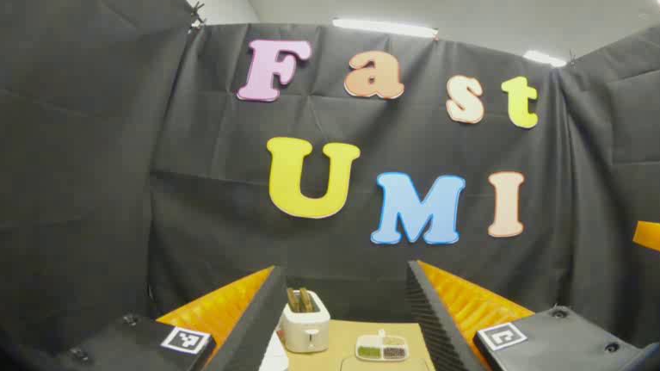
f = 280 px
Checking: how far is the surface at (484, 38) from my camera right now, in cm?
Answer: From the viewpoint of this photo, the surface at (484, 38) is 133.5 centimeters away.
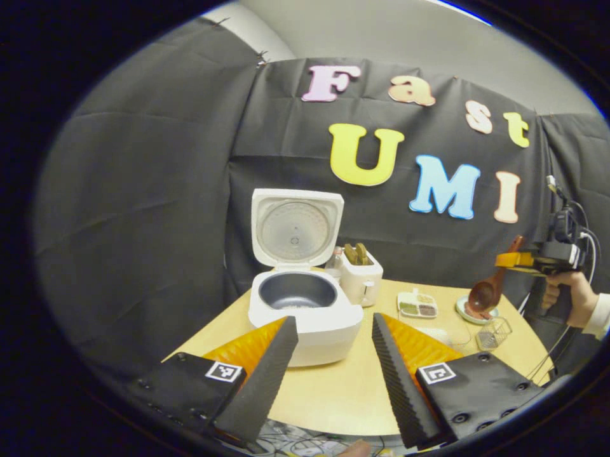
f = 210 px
Checking: how far is the surface at (352, 233) from my camera right now, in cm?
Answer: From the viewpoint of this photo, the surface at (352, 233) is 52.4 centimeters away.
